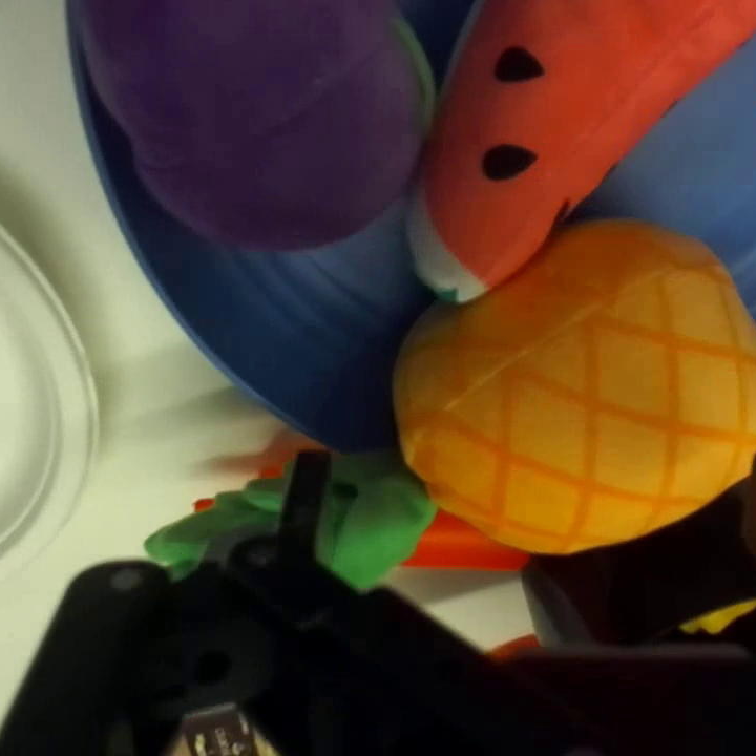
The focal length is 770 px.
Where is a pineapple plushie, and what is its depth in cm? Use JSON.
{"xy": [586, 395], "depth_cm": 18.9}
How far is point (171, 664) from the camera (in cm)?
10.8
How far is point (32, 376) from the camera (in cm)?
24.5
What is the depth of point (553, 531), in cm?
20.1
